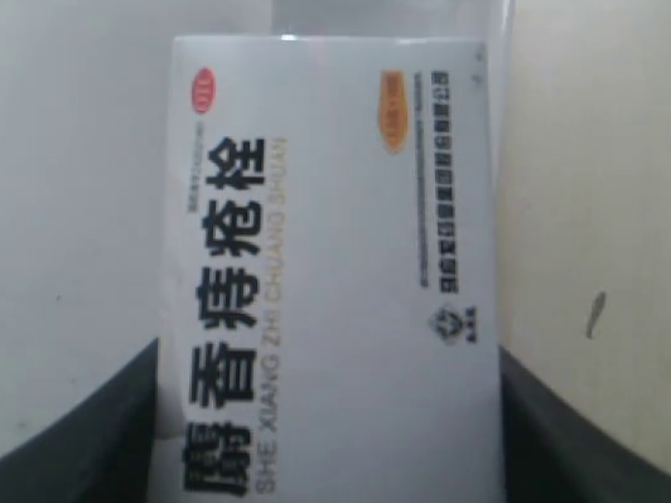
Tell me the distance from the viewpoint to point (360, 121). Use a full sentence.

The photo places point (360, 121) at a depth of 98 mm.

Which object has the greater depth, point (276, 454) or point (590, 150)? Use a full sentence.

Comparing point (276, 454) with point (590, 150), the object at greater depth is point (590, 150).

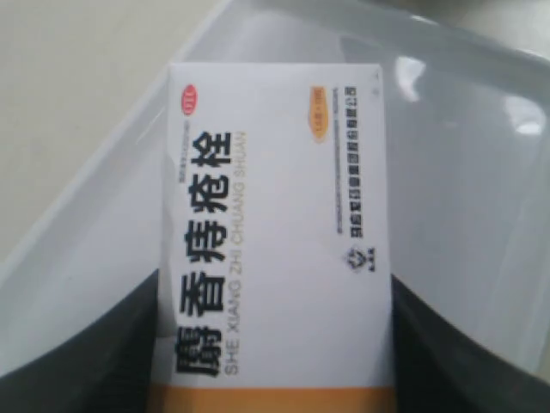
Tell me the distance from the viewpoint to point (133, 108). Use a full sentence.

The photo places point (133, 108) at a depth of 222 mm.

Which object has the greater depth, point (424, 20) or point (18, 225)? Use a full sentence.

Comparing point (424, 20) with point (18, 225), the object at greater depth is point (424, 20).

